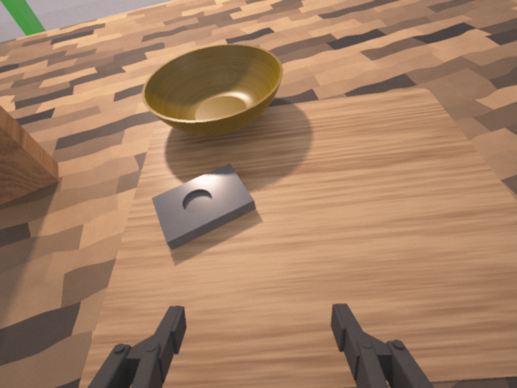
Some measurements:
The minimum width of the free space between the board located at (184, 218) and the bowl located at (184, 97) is 1.4 inches.
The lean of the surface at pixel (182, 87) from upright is 41°.
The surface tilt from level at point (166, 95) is 54°.
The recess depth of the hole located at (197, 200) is 0.2 inches.
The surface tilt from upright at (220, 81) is 48°.
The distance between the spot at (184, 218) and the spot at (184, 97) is 7.4 inches.
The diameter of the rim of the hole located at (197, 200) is 1.1 inches.
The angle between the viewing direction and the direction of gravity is 38°.
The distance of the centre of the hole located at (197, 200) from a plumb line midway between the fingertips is 4.6 inches.
